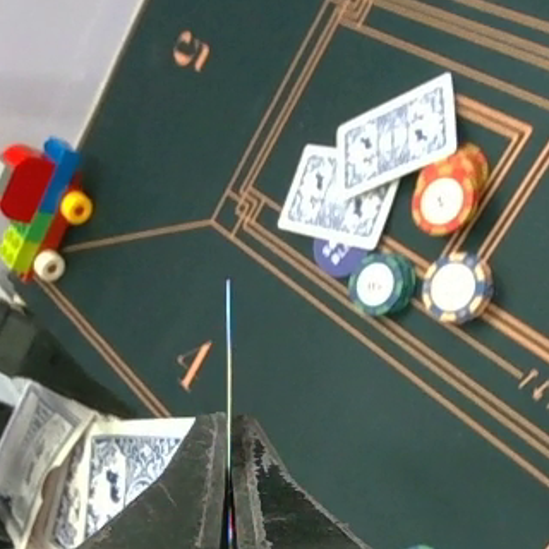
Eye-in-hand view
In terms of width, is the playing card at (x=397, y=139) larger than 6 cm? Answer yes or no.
yes
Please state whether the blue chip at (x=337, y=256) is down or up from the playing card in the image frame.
down
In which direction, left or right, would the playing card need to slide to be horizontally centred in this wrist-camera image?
left
